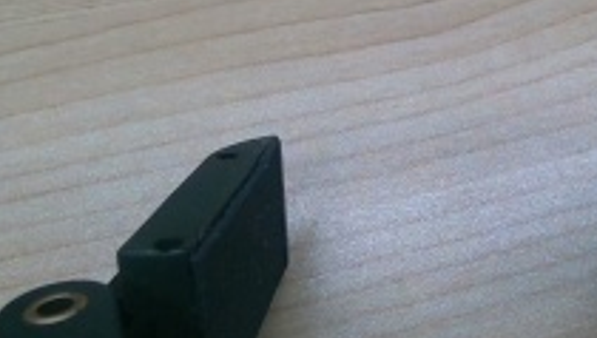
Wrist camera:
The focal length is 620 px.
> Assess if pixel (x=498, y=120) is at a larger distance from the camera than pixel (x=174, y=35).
No
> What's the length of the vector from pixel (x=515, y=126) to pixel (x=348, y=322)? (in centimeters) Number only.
4.9
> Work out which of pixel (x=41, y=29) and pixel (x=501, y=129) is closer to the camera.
pixel (x=501, y=129)
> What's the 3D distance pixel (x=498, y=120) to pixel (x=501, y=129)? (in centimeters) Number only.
0.2
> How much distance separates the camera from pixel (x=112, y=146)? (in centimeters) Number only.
12.8
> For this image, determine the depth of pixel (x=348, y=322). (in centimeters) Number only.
10.5
